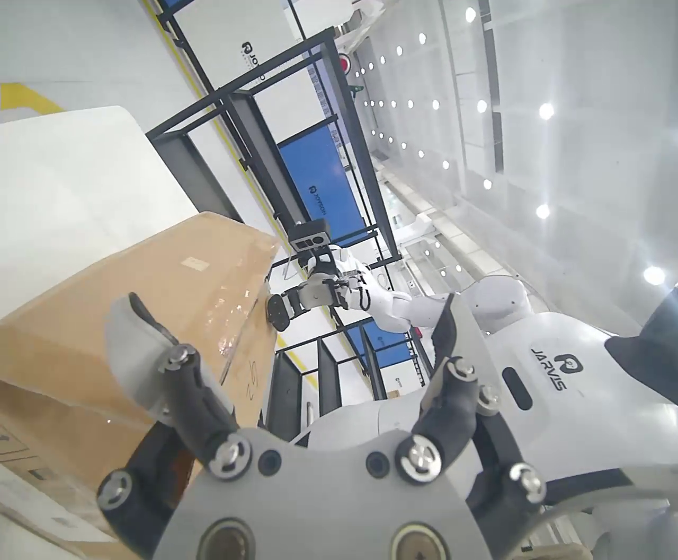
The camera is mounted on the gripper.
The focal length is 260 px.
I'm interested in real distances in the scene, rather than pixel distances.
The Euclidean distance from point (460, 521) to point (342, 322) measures 389.6 cm.
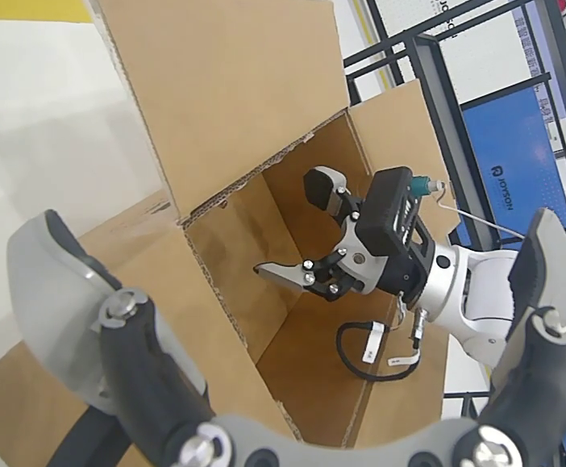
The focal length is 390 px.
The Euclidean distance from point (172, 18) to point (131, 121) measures 21.9 cm.
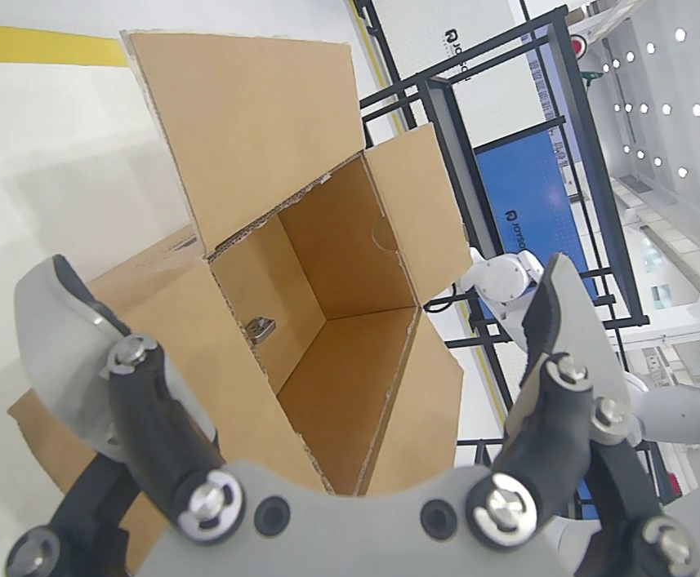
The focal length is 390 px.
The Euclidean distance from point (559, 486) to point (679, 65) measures 644.1 cm.
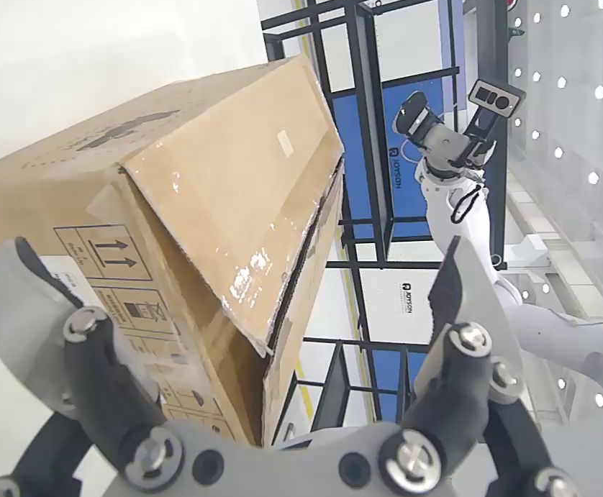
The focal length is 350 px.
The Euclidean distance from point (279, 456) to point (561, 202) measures 620.2 cm.
